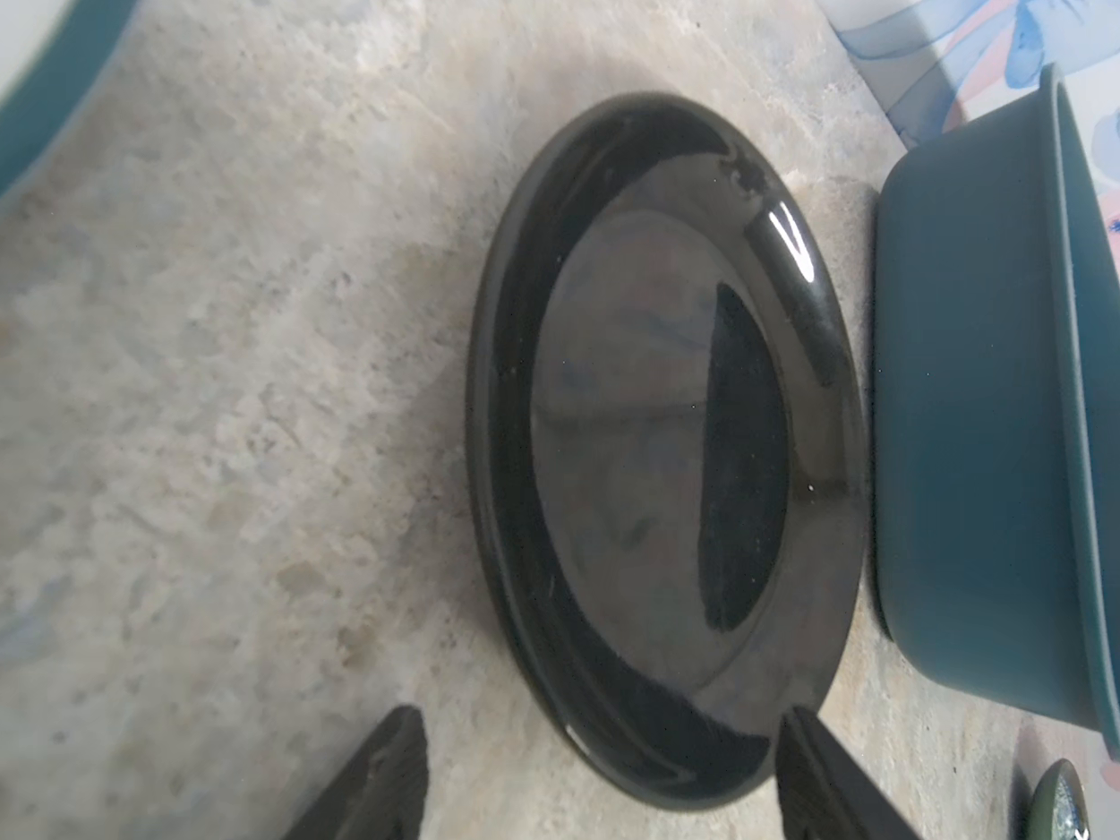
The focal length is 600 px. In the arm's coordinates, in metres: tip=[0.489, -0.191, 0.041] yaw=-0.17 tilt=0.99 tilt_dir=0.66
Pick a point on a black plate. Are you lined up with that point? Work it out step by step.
Black plate: pixel (665, 448)
Where the gripper would land if it went straight down: (515, 699)
Error right in the picture ≈ 0.039 m
Error up in the picture ≈ 0.046 m
Picture right, in the arm's axes = (cos(yaw), sin(yaw)) = (cos(-0.17), sin(-0.17)) = (0.986, -0.169)
Picture up, in the arm's axes = (-sin(yaw), cos(yaw)) = (0.169, 0.986)
Move = error right · picture right + error up · picture up = 0.039 · (0.986, -0.169) + 0.046 · (0.169, 0.986) = (0.046, 0.039) m
Target = tip + move = (0.489, -0.191) + (0.046, 0.039) = (0.535, -0.152) m
Length of the move = √(0.046² + 0.039²) = 0.060 m
Lined up (within 0.02 m)? 0.060 ≥ 0.02, so no
